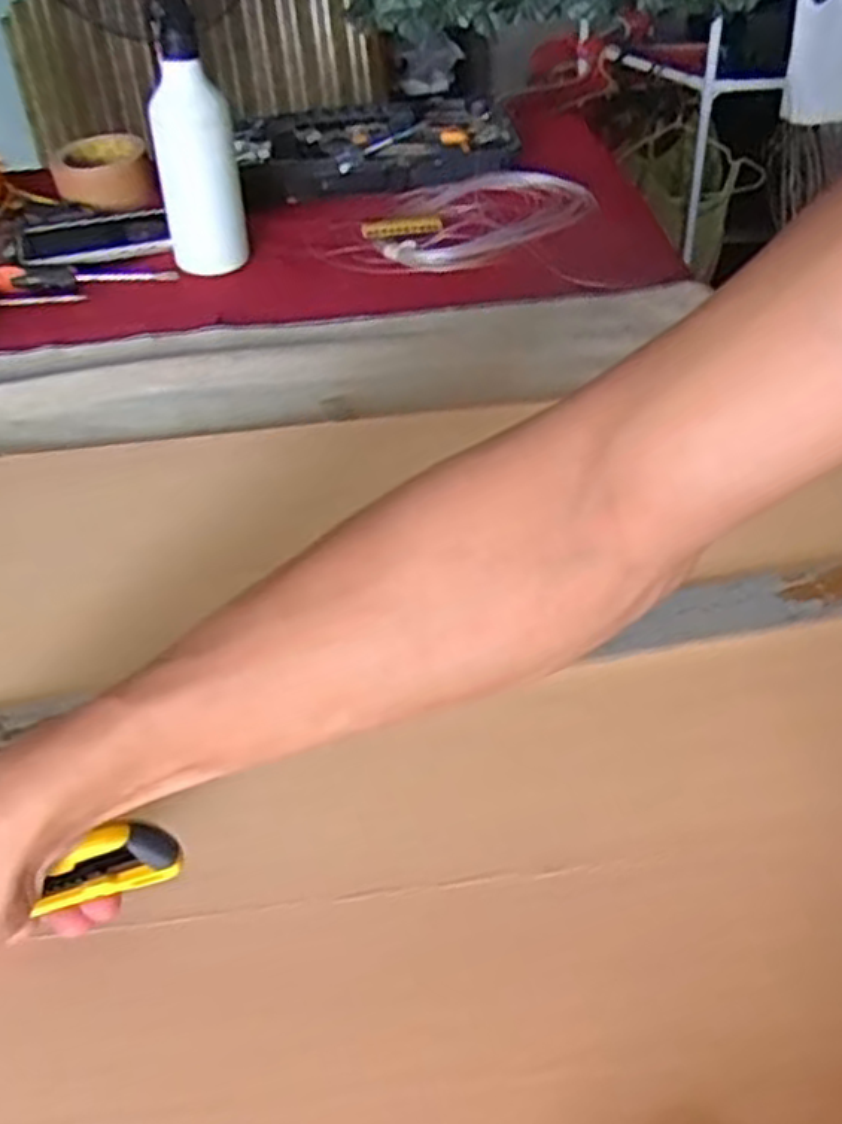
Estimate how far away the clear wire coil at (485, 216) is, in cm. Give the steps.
Edge pixels: (375, 248), (590, 192)
True size ≈ 22.5 cm
Apparent size = sqrt((590 - 375)^2 + (248 - 192)^2) = 222 px
Focal length ≈ 970 px
Distance from the camera = focal length * true size / apparent size = 970 * 22.5 / 222 = 98.3 cm
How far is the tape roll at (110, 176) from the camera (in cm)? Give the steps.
Edge pixels: (48, 168), (153, 168)
True size ≈ 11.5 cm
Apparent size = 153 - 48 = 105 px
Distance from the camera = focal length * true size / apparent size = 970 * 11.5 / 105 = 106.2 cm
